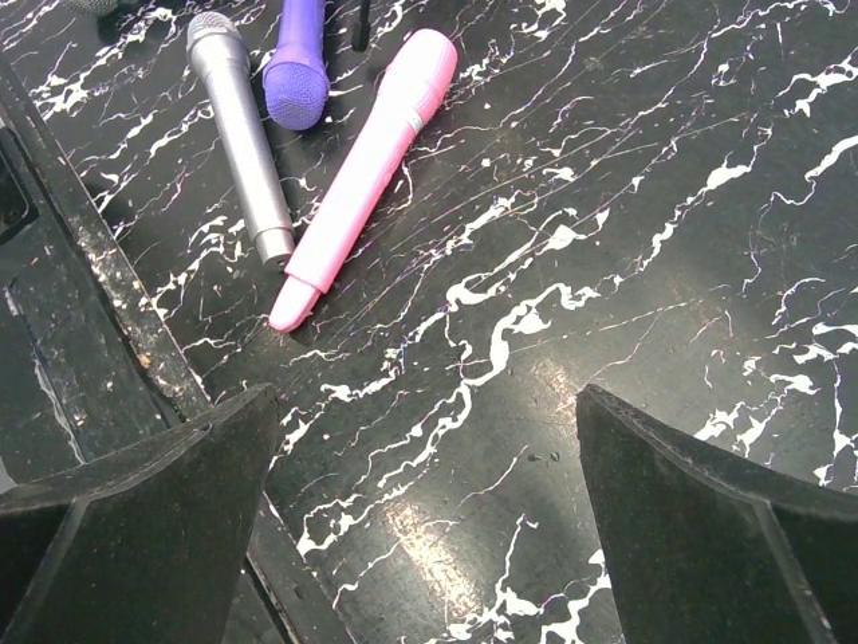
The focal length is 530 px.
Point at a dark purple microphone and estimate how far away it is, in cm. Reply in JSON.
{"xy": [296, 83], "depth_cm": 37.9}
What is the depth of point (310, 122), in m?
0.398
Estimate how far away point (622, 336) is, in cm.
31.8
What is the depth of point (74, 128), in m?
0.479
